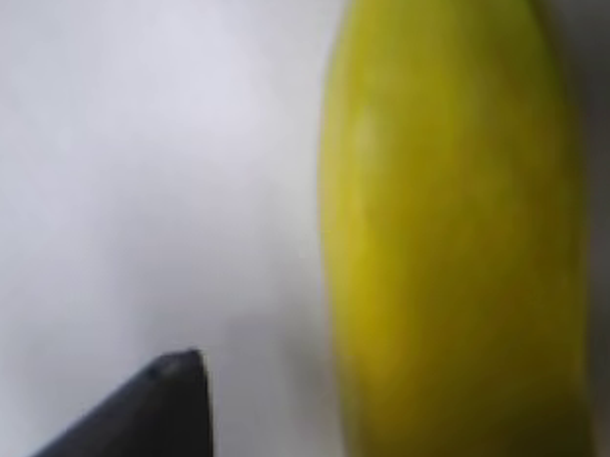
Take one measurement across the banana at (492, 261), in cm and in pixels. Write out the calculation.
Physical size ≈ 3.2 cm
Edge pixels: (329, 284), (587, 249)
Size in pixels = √((587 - 329)² + (284 - 249)²) = 260 px
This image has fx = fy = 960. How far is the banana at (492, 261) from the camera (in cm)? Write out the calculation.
Depth = focal length × physical size / size in pixels = 960 × 3.2 / 260 = 11.8 cm
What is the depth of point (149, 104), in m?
0.14
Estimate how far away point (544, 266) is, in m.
0.11
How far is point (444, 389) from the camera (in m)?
0.11
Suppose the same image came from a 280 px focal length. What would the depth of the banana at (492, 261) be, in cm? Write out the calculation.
Depth = focal length × physical size / size in pixels = 280 × 3.2 / 260 = 3.4 cm
